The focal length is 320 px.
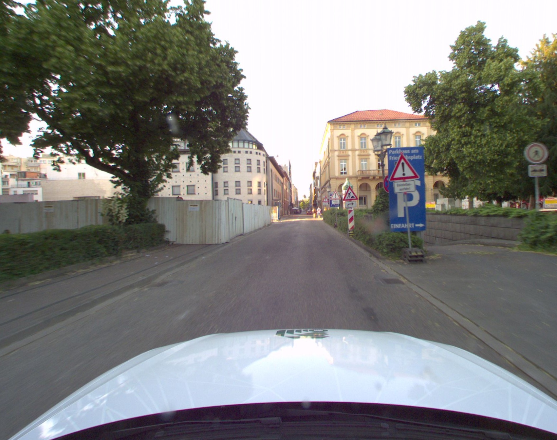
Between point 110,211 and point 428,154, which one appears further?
point 428,154

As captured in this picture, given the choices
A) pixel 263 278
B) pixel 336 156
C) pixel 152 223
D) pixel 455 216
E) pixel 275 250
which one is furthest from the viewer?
pixel 336 156

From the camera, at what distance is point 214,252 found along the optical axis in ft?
41.5

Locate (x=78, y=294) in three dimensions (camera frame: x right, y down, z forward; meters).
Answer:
(-3.63, 1.33, 6.10)

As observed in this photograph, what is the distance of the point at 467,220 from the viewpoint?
13.3 metres

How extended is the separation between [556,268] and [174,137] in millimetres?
15148

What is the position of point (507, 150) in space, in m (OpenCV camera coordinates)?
(14.07, -4.19, 18.51)

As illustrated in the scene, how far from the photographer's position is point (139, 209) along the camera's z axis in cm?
1371

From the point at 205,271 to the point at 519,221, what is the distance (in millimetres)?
10024

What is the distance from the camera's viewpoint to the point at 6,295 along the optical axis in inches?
245

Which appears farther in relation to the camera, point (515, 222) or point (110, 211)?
point (110, 211)

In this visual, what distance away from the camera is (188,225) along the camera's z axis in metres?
14.8

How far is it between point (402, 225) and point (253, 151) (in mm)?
45306

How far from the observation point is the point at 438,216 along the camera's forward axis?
16266 mm

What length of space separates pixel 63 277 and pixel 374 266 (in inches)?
297

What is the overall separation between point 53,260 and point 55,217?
8.15 metres

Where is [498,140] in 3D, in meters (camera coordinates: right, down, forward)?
(13.49, -4.79, 18.45)

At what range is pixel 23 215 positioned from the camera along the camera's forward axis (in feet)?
49.3

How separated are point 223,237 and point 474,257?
1036cm

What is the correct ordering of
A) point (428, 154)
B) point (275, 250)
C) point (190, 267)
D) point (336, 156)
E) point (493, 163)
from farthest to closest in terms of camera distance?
point (336, 156) > point (428, 154) > point (493, 163) > point (275, 250) > point (190, 267)

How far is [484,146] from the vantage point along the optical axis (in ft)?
60.9

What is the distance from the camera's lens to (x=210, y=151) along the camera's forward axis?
17437mm

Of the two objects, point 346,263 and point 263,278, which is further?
point 346,263
